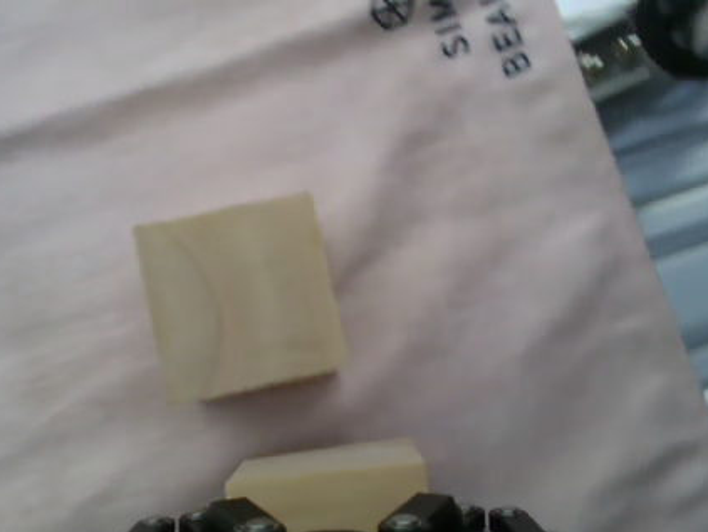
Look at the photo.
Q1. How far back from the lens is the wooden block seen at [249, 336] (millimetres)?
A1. 245 millimetres

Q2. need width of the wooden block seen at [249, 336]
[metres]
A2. 0.058 metres

